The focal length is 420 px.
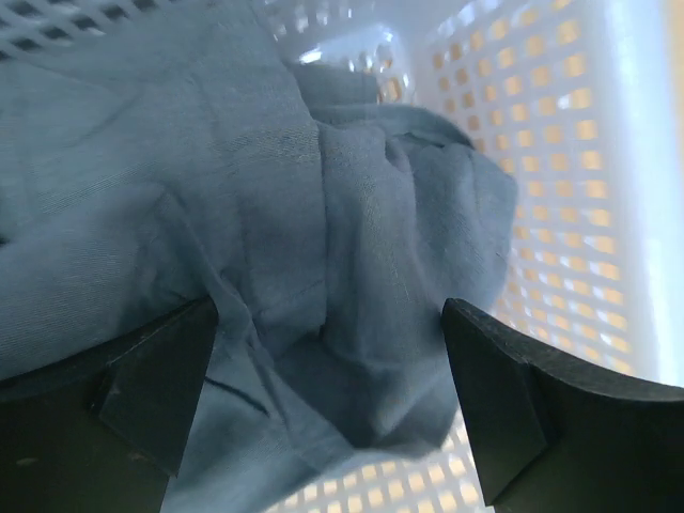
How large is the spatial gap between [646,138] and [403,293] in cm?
9.2

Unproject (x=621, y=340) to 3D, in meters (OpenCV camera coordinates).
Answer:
(0.102, 0.029, 0.153)

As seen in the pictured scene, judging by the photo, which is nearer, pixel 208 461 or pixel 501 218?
pixel 208 461

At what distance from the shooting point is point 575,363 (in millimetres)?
87

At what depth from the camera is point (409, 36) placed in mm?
198

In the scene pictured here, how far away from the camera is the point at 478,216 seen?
0.160m

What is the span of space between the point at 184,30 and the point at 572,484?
0.161 metres

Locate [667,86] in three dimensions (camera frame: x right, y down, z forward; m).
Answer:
(0.099, -0.054, 0.127)

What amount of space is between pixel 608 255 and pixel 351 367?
0.100 m

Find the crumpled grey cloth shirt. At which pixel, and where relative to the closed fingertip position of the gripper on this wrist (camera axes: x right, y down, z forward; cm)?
(321, 192), offset (-0.2, -4.0, -0.7)

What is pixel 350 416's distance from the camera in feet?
0.478

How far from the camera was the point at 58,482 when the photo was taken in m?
0.071

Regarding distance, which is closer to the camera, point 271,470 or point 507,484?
point 507,484

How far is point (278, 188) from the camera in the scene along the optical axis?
0.453 feet

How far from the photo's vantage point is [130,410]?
9.3 centimetres

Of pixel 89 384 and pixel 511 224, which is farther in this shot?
pixel 511 224

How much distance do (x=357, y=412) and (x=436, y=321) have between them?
42 millimetres

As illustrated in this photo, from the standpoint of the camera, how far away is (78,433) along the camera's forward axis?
0.246ft
